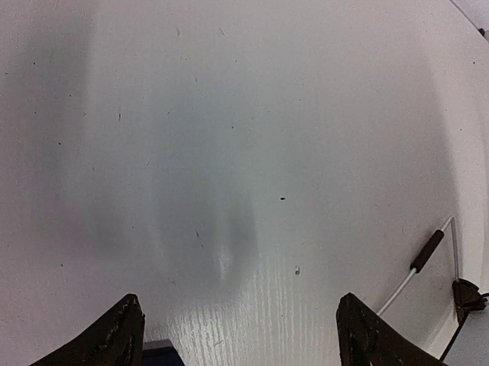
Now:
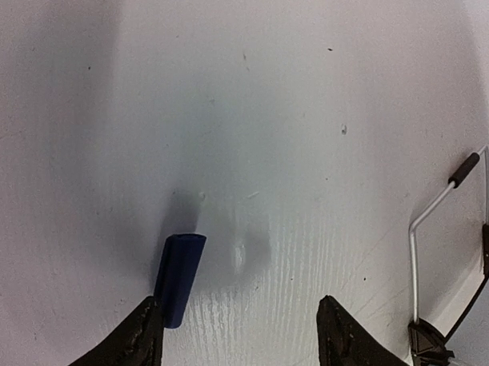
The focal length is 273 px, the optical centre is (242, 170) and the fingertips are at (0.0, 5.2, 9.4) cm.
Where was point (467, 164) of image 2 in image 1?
[430, 244]
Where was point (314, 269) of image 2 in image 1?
out of view
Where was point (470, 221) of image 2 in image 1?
[438, 285]
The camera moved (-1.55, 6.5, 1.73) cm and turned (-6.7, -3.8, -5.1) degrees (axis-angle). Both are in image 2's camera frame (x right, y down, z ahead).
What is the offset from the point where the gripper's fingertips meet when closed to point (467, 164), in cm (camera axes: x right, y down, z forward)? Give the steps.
Match in image 1: (430, 244)
Lens distortion: too large to triangulate
Depth by eye: about 18.1 cm
Right of the camera: about 19.5 cm
Down from the camera: about -0.6 cm
Offset = (right, down, depth) - fingertips = (19.5, -0.6, 18.1) - (0.0, 5.2, 9.4) = (19.5, -5.8, 8.7) cm
Between the fingers? no
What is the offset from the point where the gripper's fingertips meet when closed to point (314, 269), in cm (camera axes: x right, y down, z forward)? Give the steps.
Match in image 1: out of view, so can't triangulate
Depth by eye: about 13.2 cm
Right of the camera: about 3.7 cm
Down from the camera: about 5.1 cm
Offset = (right, down, depth) - fingertips = (3.7, 5.1, 13.2) - (0.0, 5.2, 9.4) = (3.7, -0.1, 3.8) cm
Between the fingers? no
